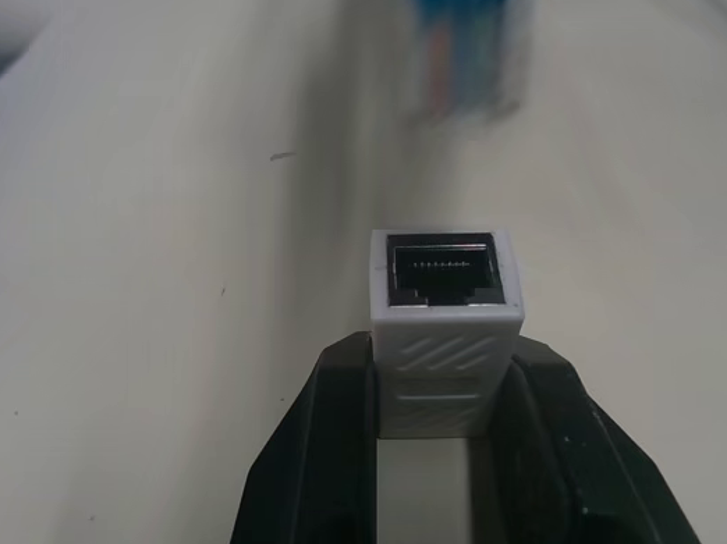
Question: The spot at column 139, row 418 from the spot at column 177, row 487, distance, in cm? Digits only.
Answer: 1.6

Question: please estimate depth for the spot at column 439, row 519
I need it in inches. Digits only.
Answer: 3.3

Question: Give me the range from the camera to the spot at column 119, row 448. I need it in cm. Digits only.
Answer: 9.8

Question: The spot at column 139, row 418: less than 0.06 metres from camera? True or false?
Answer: false

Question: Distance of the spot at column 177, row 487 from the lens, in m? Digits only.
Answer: 0.093

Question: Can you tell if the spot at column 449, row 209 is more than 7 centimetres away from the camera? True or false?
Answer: true

